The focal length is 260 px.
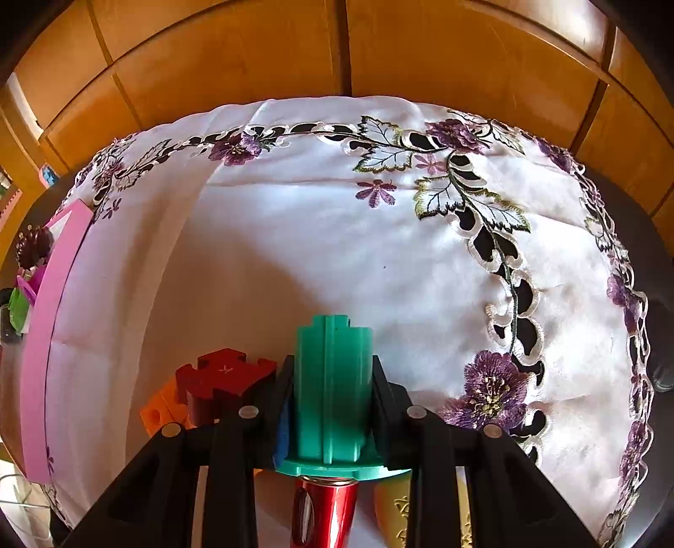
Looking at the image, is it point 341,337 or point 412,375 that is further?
point 412,375

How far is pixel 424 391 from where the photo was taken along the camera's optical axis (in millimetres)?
115

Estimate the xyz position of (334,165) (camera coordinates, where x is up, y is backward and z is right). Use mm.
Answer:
(99, -181, 2)

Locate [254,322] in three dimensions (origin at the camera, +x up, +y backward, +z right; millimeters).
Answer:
(-15, -135, -41)

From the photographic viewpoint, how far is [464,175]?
0.173m

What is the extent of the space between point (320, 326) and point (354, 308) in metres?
0.050

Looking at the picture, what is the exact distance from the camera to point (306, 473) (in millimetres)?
78

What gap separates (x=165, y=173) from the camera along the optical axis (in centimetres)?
20.2

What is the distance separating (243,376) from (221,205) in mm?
129

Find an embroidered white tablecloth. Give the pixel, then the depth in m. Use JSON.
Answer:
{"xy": [337, 253], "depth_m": 0.150}

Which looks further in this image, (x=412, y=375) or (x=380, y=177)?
(x=380, y=177)

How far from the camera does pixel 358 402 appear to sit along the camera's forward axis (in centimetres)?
8.2

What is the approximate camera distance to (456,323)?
0.419 feet

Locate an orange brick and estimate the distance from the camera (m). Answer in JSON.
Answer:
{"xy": [162, 411], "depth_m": 0.097}

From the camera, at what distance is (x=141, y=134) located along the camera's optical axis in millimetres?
276

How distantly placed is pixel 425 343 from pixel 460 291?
0.126 ft

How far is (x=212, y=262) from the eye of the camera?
0.151 m

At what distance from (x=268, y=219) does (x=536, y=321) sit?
185 mm

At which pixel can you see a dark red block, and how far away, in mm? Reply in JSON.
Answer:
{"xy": [219, 377], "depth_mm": 99}
